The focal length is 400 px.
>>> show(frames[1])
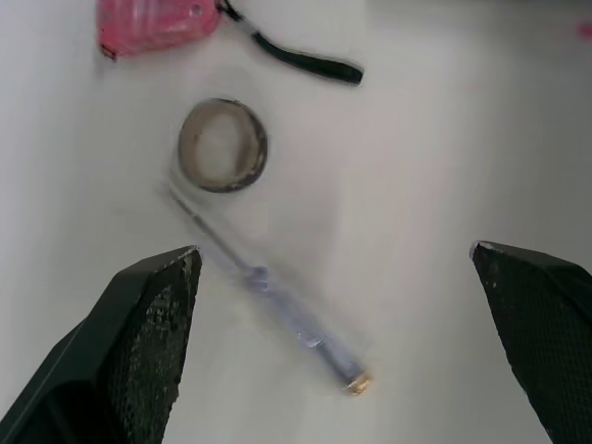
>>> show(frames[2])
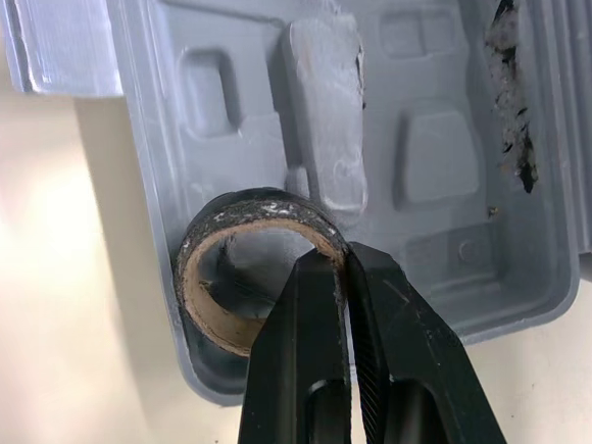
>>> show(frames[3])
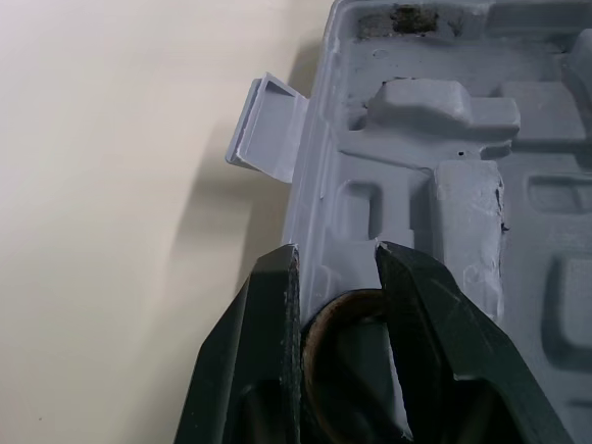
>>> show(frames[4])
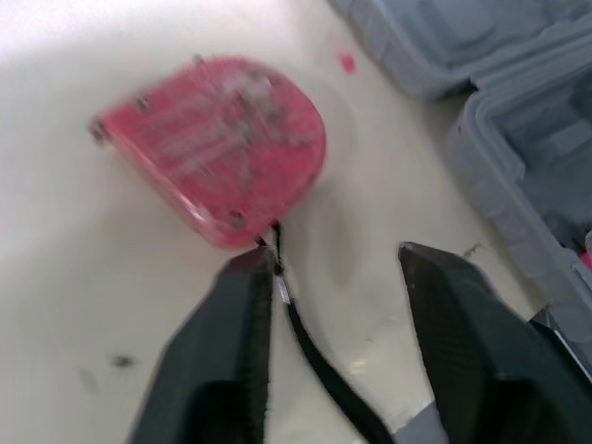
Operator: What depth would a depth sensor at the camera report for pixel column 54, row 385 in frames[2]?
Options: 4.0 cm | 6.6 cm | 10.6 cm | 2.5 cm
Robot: 10.6 cm
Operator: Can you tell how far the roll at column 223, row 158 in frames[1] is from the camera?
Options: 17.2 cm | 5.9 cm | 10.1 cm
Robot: 17.2 cm
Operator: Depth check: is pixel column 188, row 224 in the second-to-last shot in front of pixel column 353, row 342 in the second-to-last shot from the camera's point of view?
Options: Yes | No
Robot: No
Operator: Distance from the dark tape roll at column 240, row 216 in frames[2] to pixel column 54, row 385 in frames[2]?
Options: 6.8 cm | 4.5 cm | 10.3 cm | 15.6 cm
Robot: 6.8 cm
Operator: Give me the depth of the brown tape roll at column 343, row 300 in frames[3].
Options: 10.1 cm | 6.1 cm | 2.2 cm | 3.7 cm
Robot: 10.1 cm
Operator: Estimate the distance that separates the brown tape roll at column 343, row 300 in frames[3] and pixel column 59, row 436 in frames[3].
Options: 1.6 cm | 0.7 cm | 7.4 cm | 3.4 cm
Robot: 7.4 cm
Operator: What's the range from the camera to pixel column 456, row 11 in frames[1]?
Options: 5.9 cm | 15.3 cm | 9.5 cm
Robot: 15.3 cm
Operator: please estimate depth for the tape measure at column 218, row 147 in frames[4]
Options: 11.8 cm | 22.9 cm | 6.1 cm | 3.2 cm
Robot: 11.8 cm
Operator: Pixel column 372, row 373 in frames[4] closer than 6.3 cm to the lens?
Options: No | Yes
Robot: No
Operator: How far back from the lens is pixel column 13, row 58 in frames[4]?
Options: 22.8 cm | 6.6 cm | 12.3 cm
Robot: 12.3 cm
